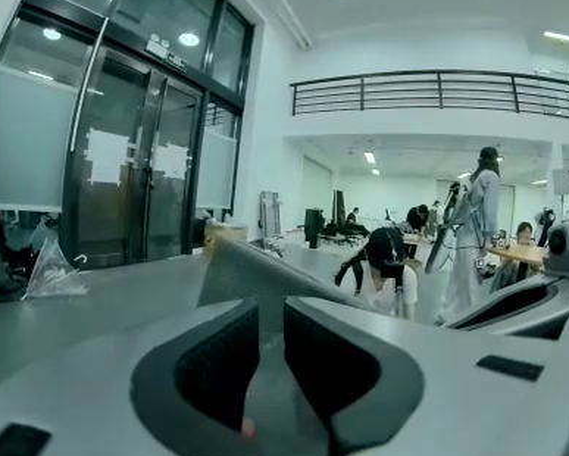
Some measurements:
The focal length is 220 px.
Out of the surface at (362, 41) and the surface at (106, 202), the one further from the camera is the surface at (362, 41).
In camera coordinates, the surface at (353, 19) has a depth of 3.50 m.
The surface at (278, 165) has a depth from the camera of 4.74 m.
Relative to the surface at (100, 18), the surface at (228, 174) is further back by 2.62 m.
Looking through the camera, the surface at (100, 162) is about 1.88 m away.
Straight-line distance, the surface at (100, 162) to the surface at (106, 202): 0.45 m.
The distance from the surface at (278, 165) to the surface at (353, 19) is 3.78 m.
